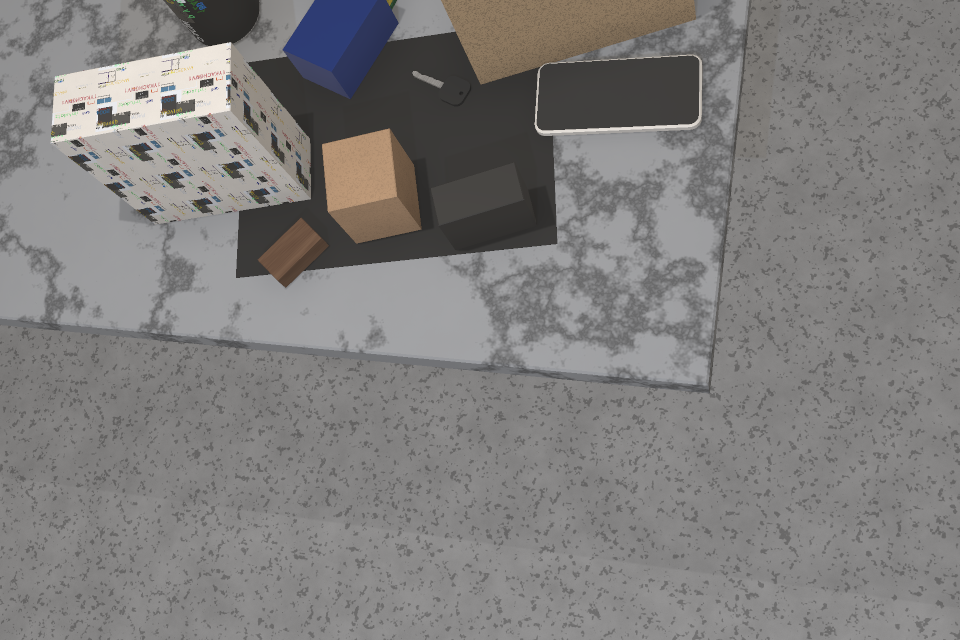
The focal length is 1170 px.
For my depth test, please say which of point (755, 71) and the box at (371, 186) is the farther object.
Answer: point (755, 71)
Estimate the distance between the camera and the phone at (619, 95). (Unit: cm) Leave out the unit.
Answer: 102.1
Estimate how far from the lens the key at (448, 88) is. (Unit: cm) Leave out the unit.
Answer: 106.9
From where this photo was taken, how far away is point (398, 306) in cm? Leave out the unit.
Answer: 101.8
